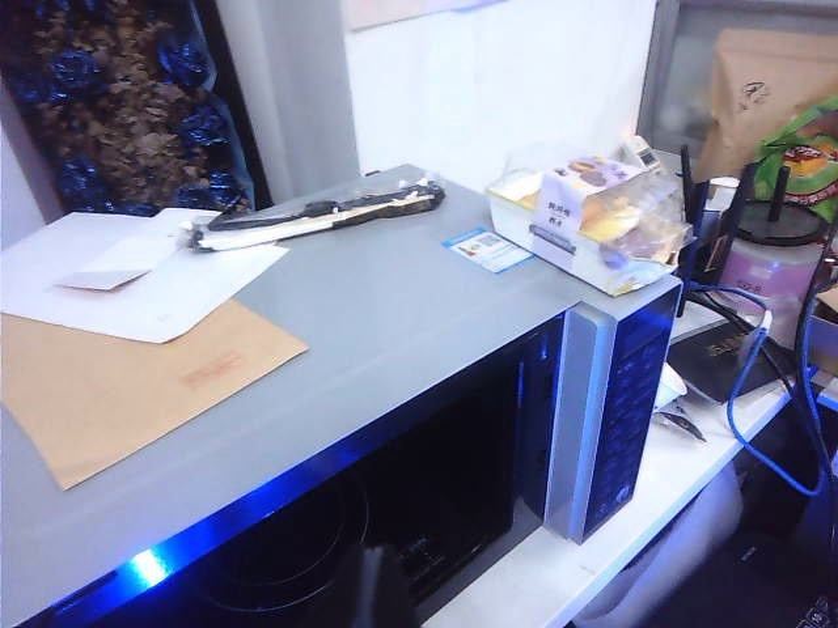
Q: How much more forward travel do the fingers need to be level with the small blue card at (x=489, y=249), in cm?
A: 36.6
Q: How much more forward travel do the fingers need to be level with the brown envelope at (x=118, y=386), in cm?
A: 21.0
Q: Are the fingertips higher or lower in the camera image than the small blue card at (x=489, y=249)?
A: lower
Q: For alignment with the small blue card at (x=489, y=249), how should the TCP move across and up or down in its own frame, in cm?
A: right by 5.2 / down by 10.0
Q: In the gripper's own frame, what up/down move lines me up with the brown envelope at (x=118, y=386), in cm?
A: down by 11.9
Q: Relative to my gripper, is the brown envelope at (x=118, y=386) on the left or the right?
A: left
